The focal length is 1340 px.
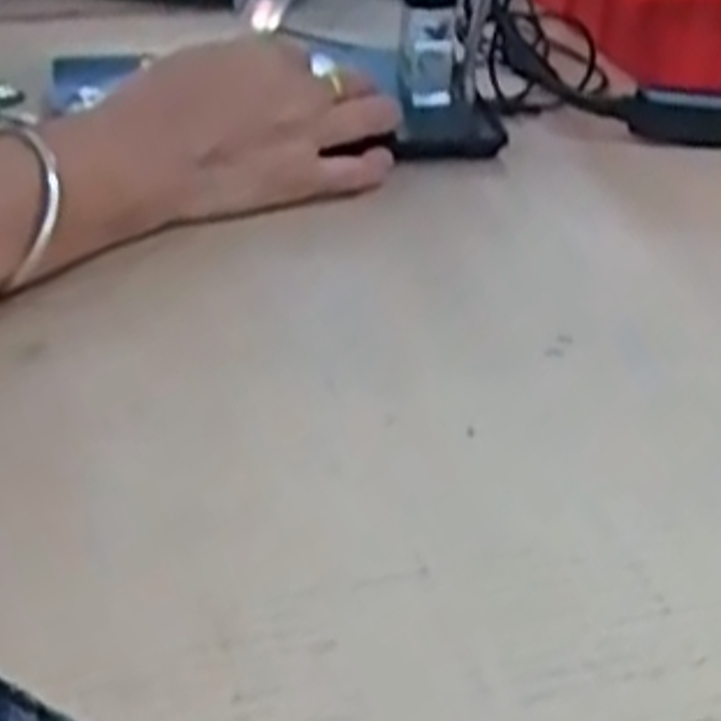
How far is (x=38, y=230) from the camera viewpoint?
18.67 inches

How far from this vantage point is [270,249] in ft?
1.710

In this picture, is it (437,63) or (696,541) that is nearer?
(696,541)

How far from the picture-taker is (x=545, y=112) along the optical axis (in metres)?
0.647

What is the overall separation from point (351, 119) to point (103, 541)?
250 mm

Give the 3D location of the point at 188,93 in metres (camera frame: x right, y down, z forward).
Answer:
(-0.064, -0.099, 0.503)

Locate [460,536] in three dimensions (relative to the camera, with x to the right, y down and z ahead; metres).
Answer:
(0.029, 0.051, 0.388)

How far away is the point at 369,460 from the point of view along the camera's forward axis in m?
0.410

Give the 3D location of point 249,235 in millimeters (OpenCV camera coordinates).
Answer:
(-44, -50, 535)

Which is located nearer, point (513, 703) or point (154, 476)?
point (513, 703)

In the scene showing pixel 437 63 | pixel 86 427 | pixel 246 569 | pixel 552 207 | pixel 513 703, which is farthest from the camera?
pixel 437 63

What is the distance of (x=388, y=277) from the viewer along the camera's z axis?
19.89 inches

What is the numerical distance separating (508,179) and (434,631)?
0.279 m

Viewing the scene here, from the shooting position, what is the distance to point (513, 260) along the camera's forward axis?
1.695ft

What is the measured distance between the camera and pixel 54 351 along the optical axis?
0.462 m

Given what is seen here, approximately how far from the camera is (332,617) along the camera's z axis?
35.9cm

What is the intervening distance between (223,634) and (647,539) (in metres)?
0.129

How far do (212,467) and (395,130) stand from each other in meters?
0.234

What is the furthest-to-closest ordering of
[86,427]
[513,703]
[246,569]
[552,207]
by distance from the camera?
[552,207] → [86,427] → [246,569] → [513,703]

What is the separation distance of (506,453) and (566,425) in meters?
0.028

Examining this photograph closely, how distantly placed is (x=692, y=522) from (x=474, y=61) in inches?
11.50

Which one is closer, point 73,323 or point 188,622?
point 188,622

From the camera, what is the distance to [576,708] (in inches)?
13.19
